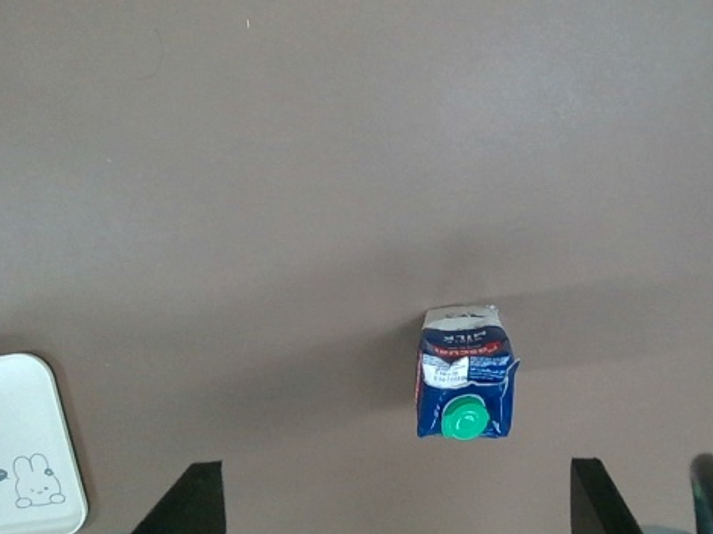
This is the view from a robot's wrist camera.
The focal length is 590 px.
left or right of the jaws: the milk at [466, 373]
=> right
How far ahead of the fingertips is the milk at [466, 373], measured along the gripper's pointing direction?
=> 0.25 meters
